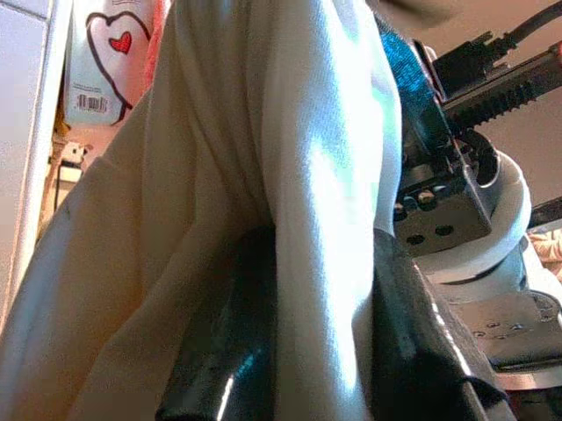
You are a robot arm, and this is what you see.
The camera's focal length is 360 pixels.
As for pixel (243, 183) and pixel (347, 238), the farther away is pixel (243, 183).
As for pixel (115, 162) and pixel (325, 143), the farther away is pixel (115, 162).
Looking through the camera, pixel (41, 375) is about 3.3 inches away.
Pixel (171, 160) appears at a camera distance of 3.5 inches.
Pixel (243, 183) and pixel (171, 160) sit about 0.8 inches from each other.
From where the picture was taken, pixel (205, 231) is about 3.2 inches away.
distance from pixel (205, 231) to pixel (347, 238) is roughly 1.4 inches
